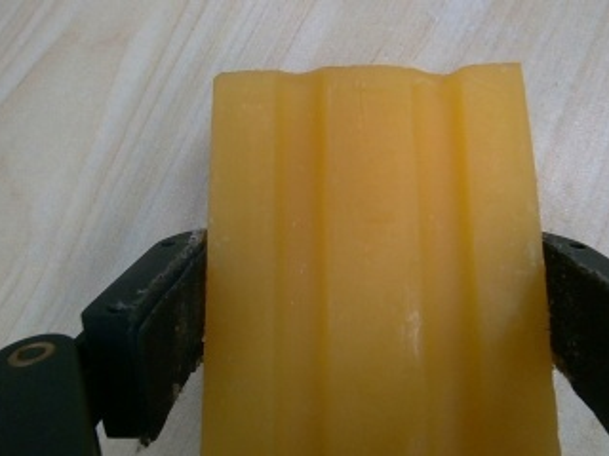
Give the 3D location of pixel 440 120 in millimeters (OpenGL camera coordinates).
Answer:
(31, 25, -93)

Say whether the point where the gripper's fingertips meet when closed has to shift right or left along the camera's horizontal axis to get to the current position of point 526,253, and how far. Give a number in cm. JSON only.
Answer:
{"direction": "right", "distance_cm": 2.4}

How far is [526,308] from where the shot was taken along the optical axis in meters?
0.072

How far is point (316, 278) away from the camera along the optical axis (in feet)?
0.248

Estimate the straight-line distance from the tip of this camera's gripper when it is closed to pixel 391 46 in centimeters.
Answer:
6.5

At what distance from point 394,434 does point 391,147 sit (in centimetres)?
5.7

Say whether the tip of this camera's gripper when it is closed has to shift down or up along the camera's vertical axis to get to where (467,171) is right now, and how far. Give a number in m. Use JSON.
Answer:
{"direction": "up", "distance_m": 0.019}

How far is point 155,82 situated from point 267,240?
82 mm

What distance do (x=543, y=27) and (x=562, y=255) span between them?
0.086m

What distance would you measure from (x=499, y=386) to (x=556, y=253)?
0.028 meters

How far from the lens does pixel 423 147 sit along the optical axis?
0.091m

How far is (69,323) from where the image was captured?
121mm

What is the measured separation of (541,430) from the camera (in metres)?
0.068

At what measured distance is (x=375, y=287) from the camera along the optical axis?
0.241 ft

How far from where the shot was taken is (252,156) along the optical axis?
81 millimetres

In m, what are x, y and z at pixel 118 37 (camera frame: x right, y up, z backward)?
(-0.059, 0.061, -0.135)

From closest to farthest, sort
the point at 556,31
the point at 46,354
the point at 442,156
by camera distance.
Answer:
the point at 46,354 < the point at 442,156 < the point at 556,31

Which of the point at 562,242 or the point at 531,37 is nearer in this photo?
the point at 562,242

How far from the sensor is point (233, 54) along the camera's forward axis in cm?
13.0

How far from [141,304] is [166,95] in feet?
0.279

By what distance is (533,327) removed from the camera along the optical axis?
0.235 feet

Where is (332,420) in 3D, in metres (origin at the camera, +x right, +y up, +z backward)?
(0.005, -0.033, -0.071)

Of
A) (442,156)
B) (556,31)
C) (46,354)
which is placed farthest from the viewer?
(556,31)

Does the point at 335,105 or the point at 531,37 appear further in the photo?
the point at 531,37

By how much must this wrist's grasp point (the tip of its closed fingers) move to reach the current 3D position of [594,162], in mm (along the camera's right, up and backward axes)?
(67, 26, -3)

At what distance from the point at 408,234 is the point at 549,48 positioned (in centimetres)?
9.2

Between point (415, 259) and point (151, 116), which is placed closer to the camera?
point (415, 259)
